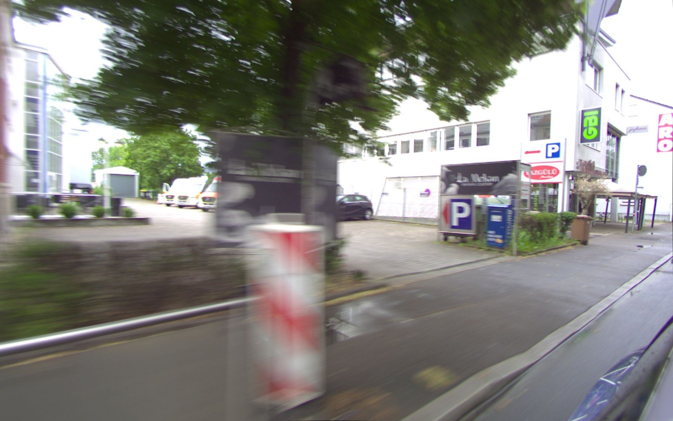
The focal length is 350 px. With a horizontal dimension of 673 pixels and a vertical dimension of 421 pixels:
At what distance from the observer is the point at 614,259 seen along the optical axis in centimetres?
941

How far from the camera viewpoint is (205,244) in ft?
13.2

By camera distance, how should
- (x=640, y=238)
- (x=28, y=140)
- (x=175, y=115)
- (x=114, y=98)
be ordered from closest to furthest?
(x=114, y=98) < (x=175, y=115) < (x=640, y=238) < (x=28, y=140)

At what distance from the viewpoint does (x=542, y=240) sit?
10.4 m

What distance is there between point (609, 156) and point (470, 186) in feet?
59.9

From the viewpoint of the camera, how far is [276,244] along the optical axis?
186 inches

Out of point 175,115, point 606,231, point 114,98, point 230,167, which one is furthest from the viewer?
point 606,231

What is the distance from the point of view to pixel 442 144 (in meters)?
24.4

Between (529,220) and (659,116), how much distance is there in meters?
36.4

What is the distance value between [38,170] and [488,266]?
2664cm

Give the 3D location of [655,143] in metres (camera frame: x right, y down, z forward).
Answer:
(31.74, -5.95, 34.09)

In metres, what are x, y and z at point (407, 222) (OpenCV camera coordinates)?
(3.94, 0.80, 18.10)

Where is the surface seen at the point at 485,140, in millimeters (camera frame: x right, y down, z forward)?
(12152, -5028, 27485)

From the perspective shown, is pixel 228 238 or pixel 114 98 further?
pixel 228 238

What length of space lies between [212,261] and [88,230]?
22.3 feet

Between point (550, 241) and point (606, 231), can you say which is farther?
point (606, 231)

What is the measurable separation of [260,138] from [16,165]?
24204 millimetres

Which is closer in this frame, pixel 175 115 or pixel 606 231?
pixel 175 115

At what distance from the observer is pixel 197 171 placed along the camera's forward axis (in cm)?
448

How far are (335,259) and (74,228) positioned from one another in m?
9.53

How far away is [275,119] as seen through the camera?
459 centimetres

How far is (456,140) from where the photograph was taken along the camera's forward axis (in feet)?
77.3

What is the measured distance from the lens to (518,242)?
35.3 feet
